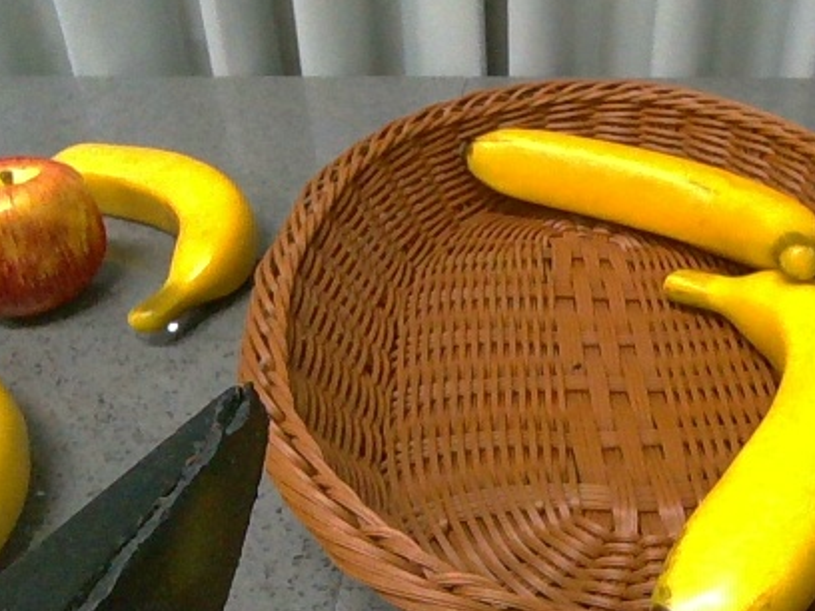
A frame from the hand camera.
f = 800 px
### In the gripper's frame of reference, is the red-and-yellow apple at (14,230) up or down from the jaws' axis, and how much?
Move 0.105 m down.

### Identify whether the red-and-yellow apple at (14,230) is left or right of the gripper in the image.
For the red-and-yellow apple at (14,230), it's left.

